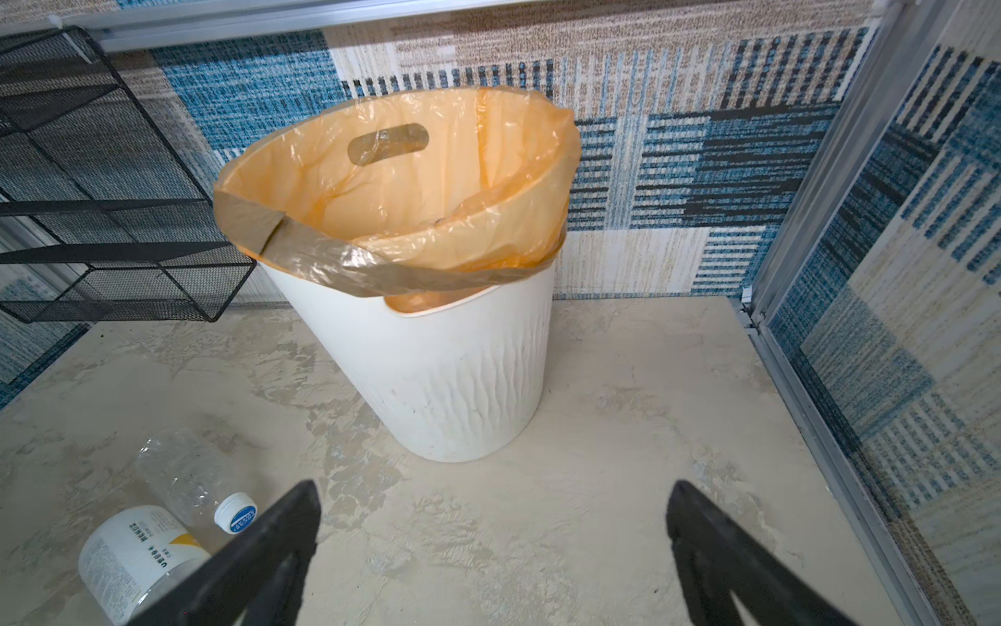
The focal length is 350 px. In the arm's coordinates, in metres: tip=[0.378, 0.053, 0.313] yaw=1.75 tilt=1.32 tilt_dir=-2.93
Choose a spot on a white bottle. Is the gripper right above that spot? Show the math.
White bottle: pixel (137, 553)
Where the gripper would land: below the picture
Error right in the picture ≈ -0.344 m
Error up in the picture ≈ 0.059 m
Picture right, in the arm's axes = (cos(yaw), sin(yaw)) = (cos(1.75), sin(1.75)) = (-0.178, 0.984)
Picture up, in the arm's axes = (-sin(yaw), cos(yaw)) = (-0.984, -0.178)
Move = error right × picture right + error up × picture up = -0.344 × (-0.178, 0.984) + 0.059 × (-0.984, -0.178) = (0.003, -0.349) m
Target = tip + move = (0.378, 0.053) + (0.003, -0.349) = (0.381, -0.296) m
Distance to move = √(0.003² + (-0.349)²) = 0.349 m
Lined up (within 0.02 m)? 0.349 ≥ 0.02, so no
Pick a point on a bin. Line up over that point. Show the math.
Bin: pixel (460, 368)
Where the gripper would land: below the picture
Error right in the picture ≈ -0.040 m
Error up in the picture ≈ 0.141 m
Picture right, in the arm's axes = (cos(yaw), sin(yaw)) = (cos(1.75), sin(1.75)) = (-0.178, 0.984)
Picture up, in the arm's axes = (-sin(yaw), cos(yaw)) = (-0.984, -0.178)
Move = error right × picture right + error up × picture up = -0.040 × (-0.178, 0.984) + 0.141 × (-0.984, -0.178) = (-0.132, -0.064) m
Target = tip + move = (0.378, 0.053) + (-0.132, -0.064) = (0.246, -0.011) m
Distance to move = √((-0.132)² + (-0.064)²) = 0.147 m
Lined up to begin with (within 0.02 m)? 0.147 ≥ 0.02, so no
